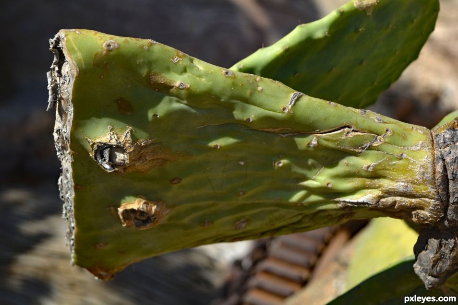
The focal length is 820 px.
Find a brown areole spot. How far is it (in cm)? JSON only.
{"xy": [142, 213], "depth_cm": 52.2}
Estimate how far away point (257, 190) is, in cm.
53.3
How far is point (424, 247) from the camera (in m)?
0.546
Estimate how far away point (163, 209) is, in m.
0.525
